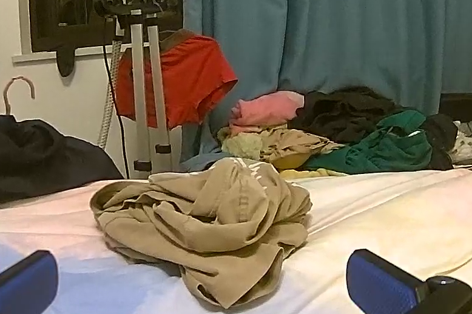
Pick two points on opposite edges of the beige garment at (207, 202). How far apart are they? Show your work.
Actual span ≈ 13.3 cm
Opposite edges: (173, 263), (233, 158)
Span in pixels = √((233 - 173)² + (263 - 158)²) = 121 px
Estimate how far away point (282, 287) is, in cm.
43.7
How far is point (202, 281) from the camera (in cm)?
41.1
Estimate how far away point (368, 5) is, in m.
1.580
